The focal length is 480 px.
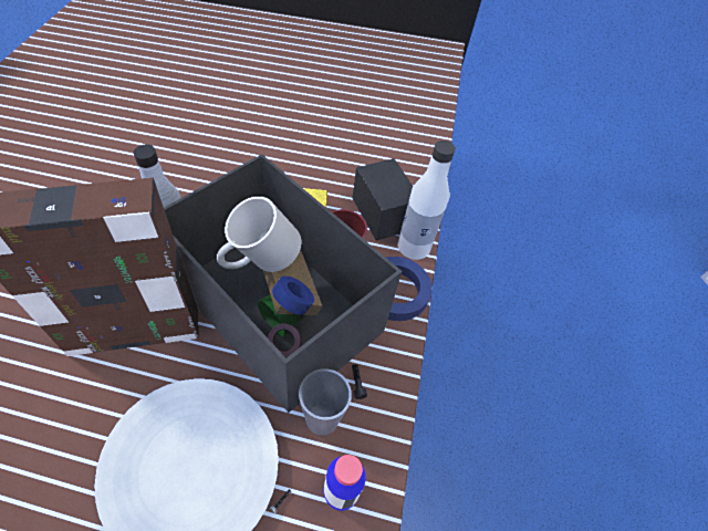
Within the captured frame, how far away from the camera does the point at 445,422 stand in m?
1.533

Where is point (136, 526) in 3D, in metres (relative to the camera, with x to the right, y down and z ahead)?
(-0.268, 0.321, 0.573)

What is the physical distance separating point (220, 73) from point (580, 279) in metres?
1.507

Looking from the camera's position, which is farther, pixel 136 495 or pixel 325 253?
pixel 325 253

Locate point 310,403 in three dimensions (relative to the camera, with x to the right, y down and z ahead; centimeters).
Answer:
(-6.2, 19.4, 67.3)

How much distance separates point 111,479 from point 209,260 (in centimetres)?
36.7

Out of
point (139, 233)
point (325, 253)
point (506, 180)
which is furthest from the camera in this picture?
point (506, 180)

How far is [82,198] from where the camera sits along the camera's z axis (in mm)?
505

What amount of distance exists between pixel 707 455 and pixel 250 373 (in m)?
1.551

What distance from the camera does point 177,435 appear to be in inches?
25.53

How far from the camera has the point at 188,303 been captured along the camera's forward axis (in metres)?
0.680

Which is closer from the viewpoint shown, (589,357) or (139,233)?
(139,233)

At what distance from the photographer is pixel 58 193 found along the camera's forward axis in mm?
506

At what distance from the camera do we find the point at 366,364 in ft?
2.438

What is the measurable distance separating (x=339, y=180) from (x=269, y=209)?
1.033 ft

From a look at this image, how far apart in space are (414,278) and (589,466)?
106.9cm

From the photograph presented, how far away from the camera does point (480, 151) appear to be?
231.4 cm

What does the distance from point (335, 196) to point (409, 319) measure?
0.298 metres

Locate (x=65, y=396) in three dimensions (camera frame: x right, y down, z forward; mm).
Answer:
(-417, 190, 667)

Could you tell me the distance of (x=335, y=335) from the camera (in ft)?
2.019

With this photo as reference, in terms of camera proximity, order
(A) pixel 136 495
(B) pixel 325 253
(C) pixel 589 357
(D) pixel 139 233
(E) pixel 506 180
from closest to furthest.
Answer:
(D) pixel 139 233
(A) pixel 136 495
(B) pixel 325 253
(C) pixel 589 357
(E) pixel 506 180

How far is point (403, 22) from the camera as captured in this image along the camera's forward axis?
1.303 metres

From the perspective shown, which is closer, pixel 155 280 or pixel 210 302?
pixel 155 280
